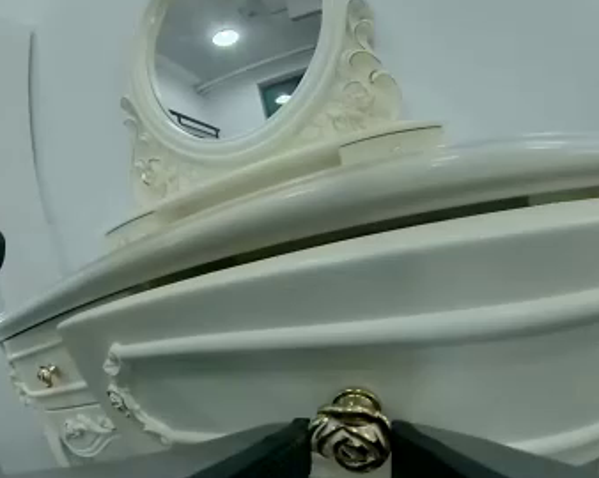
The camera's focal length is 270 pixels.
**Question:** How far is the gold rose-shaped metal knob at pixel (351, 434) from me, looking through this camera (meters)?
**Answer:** 0.078

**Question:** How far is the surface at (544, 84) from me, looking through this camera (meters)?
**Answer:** 0.415

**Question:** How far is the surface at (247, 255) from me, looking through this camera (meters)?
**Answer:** 0.161

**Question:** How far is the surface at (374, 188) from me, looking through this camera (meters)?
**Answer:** 0.125

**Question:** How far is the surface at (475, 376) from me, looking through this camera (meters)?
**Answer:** 0.072

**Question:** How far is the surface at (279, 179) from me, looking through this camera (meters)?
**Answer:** 0.483

